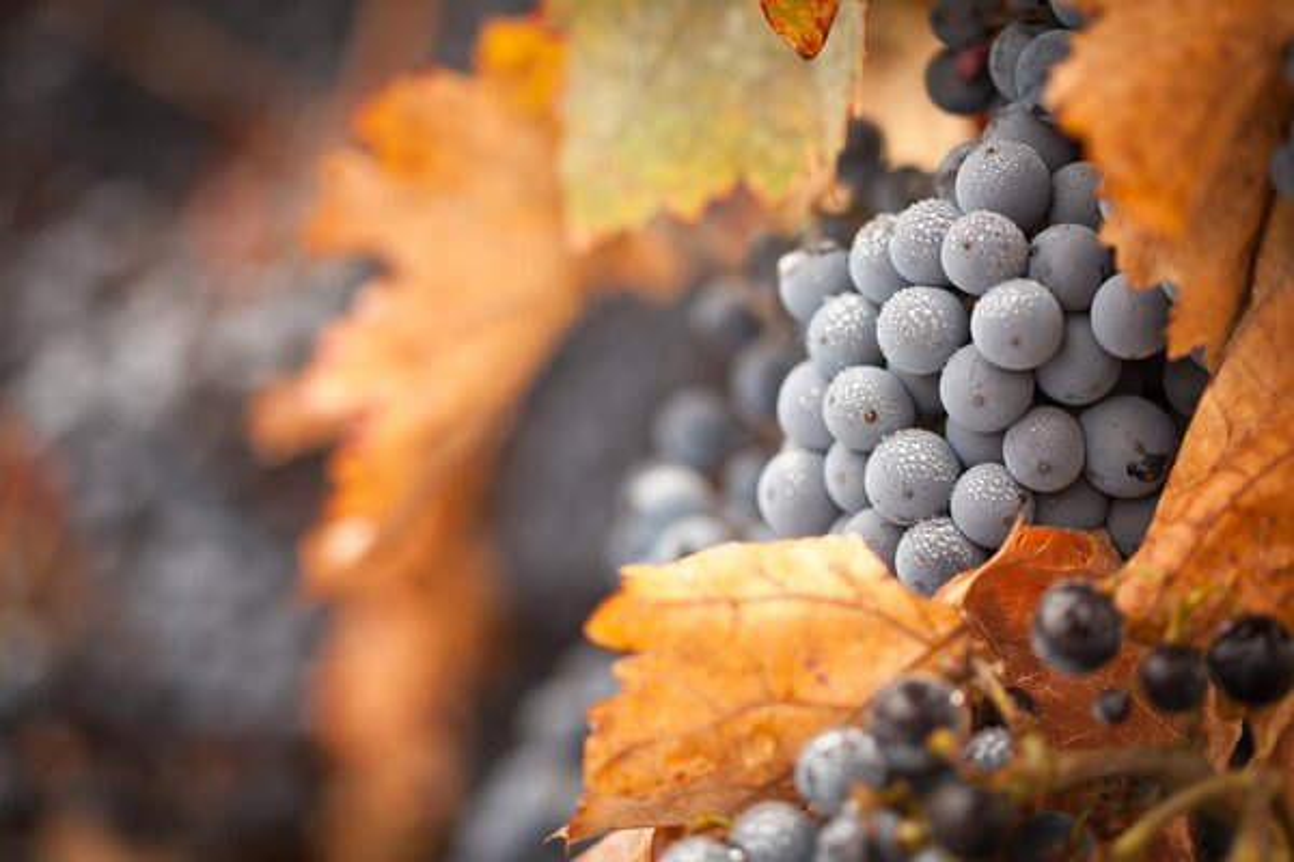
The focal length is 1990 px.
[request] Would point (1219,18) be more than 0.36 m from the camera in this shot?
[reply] nope
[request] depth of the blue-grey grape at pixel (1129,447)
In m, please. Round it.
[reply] Somewhere near 0.28 m.
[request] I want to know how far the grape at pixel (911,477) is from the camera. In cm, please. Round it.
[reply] The grape at pixel (911,477) sits about 28 cm away.
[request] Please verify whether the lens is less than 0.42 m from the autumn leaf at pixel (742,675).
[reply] yep
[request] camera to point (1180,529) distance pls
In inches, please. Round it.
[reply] It's 10 in away.
